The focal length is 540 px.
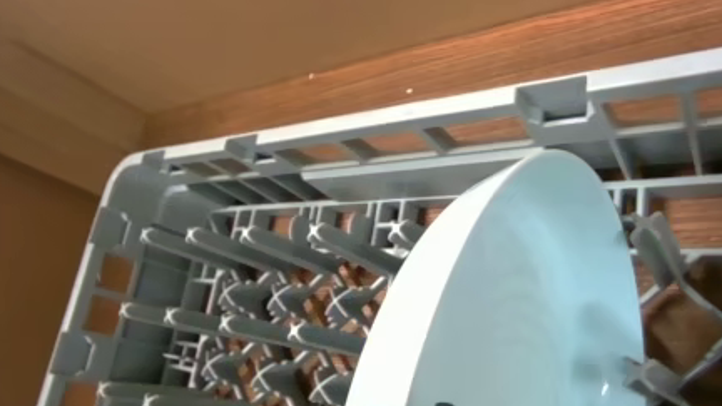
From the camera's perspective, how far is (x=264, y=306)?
0.400 metres

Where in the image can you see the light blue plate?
(510, 338)

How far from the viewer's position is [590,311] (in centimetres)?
18.5

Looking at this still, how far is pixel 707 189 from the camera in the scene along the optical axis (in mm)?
251

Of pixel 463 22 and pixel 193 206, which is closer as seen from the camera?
pixel 463 22

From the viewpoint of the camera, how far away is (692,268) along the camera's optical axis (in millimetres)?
249

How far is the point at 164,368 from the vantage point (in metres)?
0.423

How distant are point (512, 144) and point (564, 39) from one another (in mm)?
117

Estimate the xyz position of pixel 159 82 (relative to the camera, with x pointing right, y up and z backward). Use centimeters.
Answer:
(-19.6, 11.7, -54.7)

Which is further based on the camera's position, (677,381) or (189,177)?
(189,177)

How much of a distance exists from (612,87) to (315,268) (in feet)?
0.751

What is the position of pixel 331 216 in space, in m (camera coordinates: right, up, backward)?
(-0.021, -0.010, -0.395)

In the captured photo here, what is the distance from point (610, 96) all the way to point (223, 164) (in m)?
0.249

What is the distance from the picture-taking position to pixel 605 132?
0.239 m

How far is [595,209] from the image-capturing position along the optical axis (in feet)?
0.548

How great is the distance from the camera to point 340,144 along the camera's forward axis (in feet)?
1.034

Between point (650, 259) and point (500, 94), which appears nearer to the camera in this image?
point (650, 259)

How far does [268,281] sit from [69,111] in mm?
323
